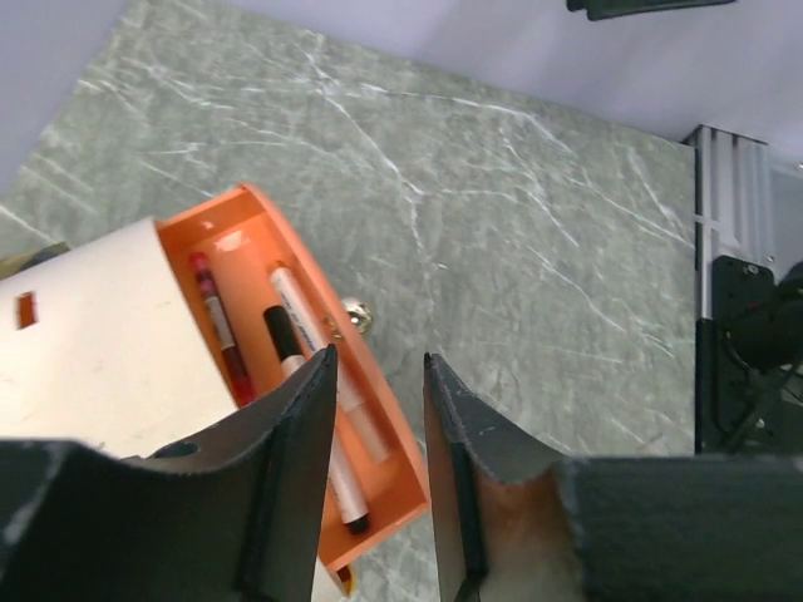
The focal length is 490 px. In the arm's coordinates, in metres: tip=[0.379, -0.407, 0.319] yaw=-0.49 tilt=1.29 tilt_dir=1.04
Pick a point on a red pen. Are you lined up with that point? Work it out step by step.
Red pen: at (235, 366)
Going straight down, the gripper lands at: (368, 401)
Error right in the image ~ -0.066 m
Error up in the image ~ 0.026 m
Image right, in the arm's axes = (cos(yaw), sin(yaw)) = (cos(-0.49), sin(-0.49)) = (0.882, -0.471)
Image up, in the arm's axes = (-sin(yaw), cos(yaw)) = (0.471, 0.882)
Move = error right * image right + error up * image up = -0.066 * (0.882, -0.471) + 0.026 * (0.471, 0.882) = (-0.046, 0.054) m
Goal = tip + move = (0.379, -0.407) + (-0.046, 0.054) = (0.333, -0.353) m
Distance to move = sqrt((-0.046)**2 + 0.054**2) = 0.071 m
Lined up (within 0.02 m)? 0.071 >= 0.02, so no
